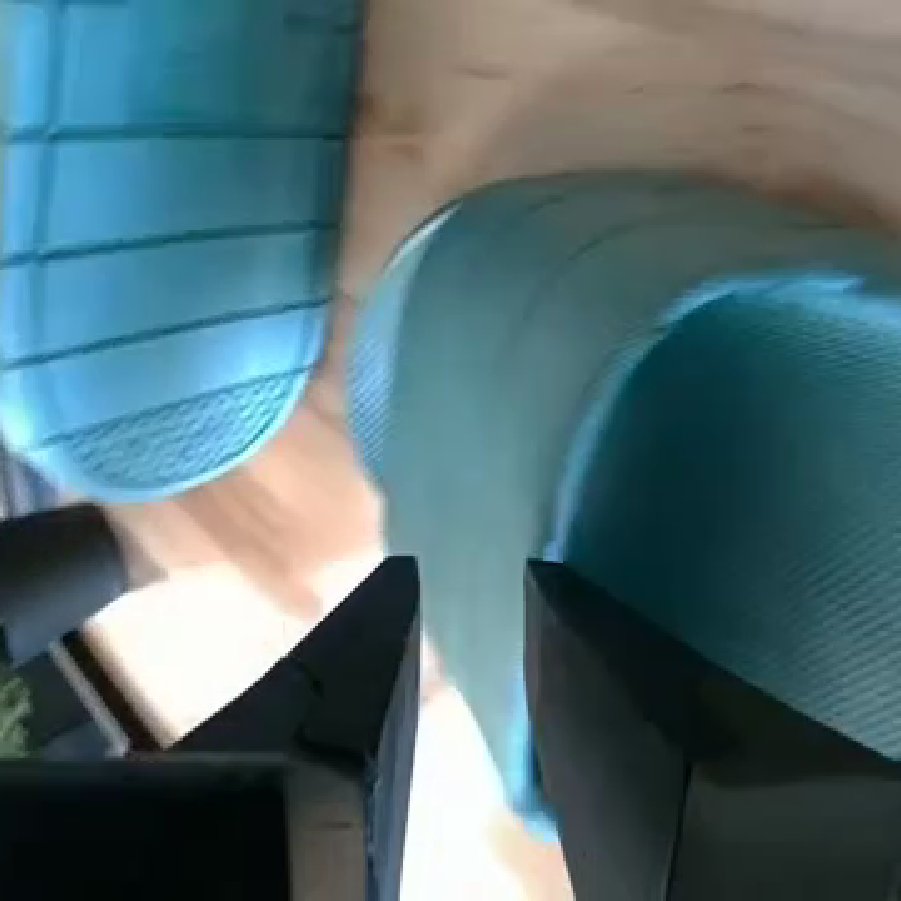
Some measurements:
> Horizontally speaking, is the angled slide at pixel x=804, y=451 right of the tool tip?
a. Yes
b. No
a. Yes
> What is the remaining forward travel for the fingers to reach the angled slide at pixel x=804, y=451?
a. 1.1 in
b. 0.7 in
a. 1.1 in
